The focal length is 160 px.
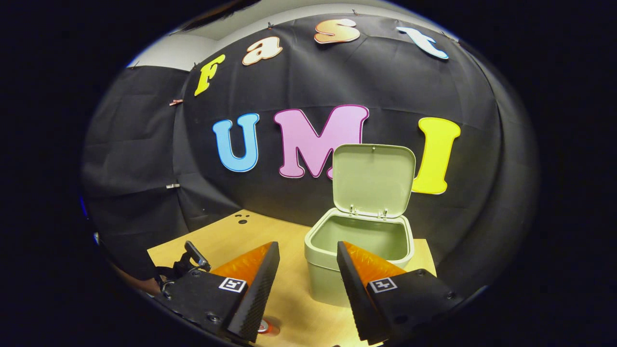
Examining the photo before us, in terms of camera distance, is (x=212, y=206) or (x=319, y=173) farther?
(x=212, y=206)

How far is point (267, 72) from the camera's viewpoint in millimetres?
467

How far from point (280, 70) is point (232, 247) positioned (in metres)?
0.813

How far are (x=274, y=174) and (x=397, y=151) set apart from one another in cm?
48.2

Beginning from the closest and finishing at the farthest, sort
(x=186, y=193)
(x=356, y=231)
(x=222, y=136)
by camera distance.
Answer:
(x=356, y=231), (x=222, y=136), (x=186, y=193)

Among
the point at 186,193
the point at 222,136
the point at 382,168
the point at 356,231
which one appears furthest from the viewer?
the point at 186,193

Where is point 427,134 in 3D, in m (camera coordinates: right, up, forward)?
(0.357, 0.156, 0.350)

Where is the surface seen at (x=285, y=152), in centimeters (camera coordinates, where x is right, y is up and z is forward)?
(-9.0, 11.7, 56.5)

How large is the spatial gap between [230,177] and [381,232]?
0.724m

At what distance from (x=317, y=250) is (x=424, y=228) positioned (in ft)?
1.744

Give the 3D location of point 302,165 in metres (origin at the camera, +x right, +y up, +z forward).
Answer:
(-0.023, 0.058, 0.560)

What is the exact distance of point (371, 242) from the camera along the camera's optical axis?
0.373 meters

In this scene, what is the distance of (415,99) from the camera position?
32.8 cm

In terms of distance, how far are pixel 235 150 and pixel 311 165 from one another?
37.0 cm

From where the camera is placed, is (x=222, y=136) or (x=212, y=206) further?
(x=212, y=206)

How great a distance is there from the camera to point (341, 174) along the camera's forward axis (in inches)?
13.62

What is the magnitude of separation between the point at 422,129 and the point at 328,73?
0.366 meters

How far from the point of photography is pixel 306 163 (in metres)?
0.551

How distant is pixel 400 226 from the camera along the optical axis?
29.3 centimetres

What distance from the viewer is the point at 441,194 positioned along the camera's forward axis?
396mm

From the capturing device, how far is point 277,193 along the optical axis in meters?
0.676

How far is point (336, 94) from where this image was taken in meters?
0.422

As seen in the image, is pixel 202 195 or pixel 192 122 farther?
pixel 202 195
